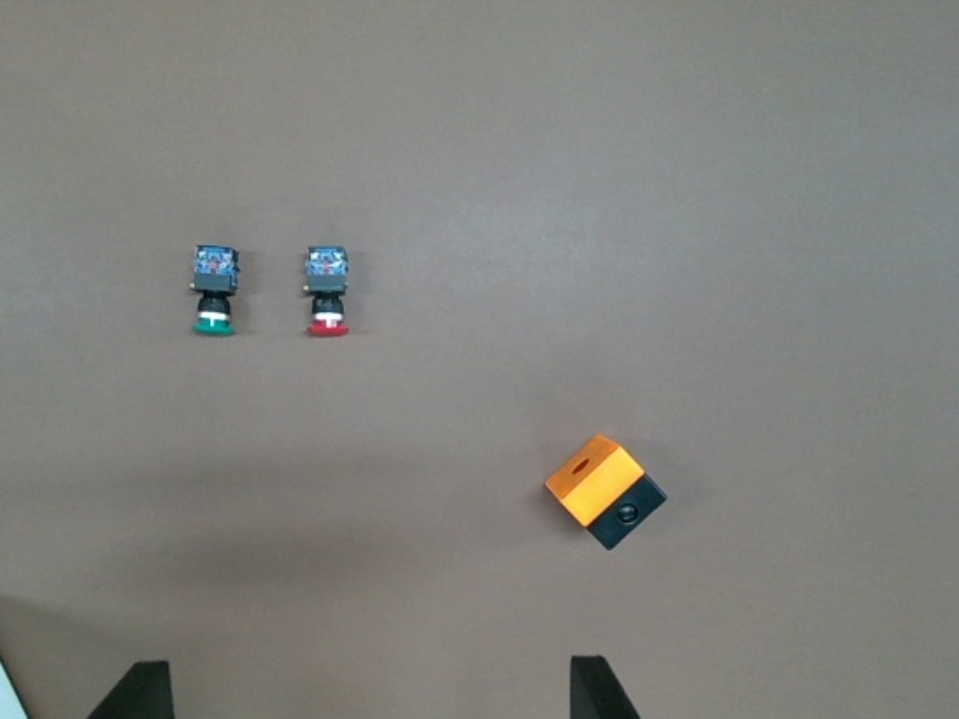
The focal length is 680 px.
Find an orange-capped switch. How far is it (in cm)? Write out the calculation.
Pixel: (605, 490)
Edge pixels: (574, 456), (637, 525)
Span in the image = sqrt((637 - 574)**2 + (525 - 456)**2) = 93 px
True span ~ 8.6 cm
Depth = focal length * true span / span in the image = 680 * 8.6 / 93 = 62.9 cm
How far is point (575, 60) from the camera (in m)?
0.616
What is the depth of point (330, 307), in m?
0.625
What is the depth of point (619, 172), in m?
0.631
